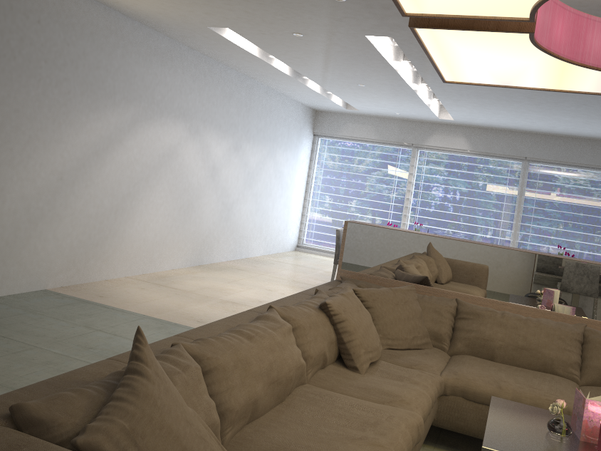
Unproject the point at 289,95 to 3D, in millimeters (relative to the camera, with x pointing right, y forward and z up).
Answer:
(-168, 9495, 1990)

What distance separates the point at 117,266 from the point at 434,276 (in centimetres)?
345

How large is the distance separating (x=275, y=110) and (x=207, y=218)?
234cm

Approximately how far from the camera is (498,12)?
7.08 feet

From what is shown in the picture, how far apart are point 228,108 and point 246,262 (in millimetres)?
2184

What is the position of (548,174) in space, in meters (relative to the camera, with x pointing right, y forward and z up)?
(3.88, 9.98, 0.80)

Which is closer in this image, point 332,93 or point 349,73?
point 349,73

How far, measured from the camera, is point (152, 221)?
264 inches

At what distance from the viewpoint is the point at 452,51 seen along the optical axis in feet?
9.25

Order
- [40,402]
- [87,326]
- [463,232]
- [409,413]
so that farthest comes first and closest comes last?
[463,232] → [87,326] → [409,413] → [40,402]

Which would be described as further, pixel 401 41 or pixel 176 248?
pixel 176 248

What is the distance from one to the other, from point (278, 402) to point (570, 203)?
8.61 m

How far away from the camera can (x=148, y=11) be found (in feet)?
17.5

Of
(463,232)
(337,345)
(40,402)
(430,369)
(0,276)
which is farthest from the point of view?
(463,232)

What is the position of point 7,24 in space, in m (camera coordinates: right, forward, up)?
(-2.13, 4.40, 1.45)

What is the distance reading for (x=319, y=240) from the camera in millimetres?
11242

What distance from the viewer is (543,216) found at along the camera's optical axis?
32.9 ft

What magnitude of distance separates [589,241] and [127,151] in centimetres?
721

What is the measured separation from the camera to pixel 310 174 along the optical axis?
1119 centimetres

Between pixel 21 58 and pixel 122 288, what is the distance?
2.28 m

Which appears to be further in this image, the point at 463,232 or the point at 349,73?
the point at 463,232

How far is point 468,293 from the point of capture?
3971mm

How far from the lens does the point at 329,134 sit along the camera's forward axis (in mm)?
11013
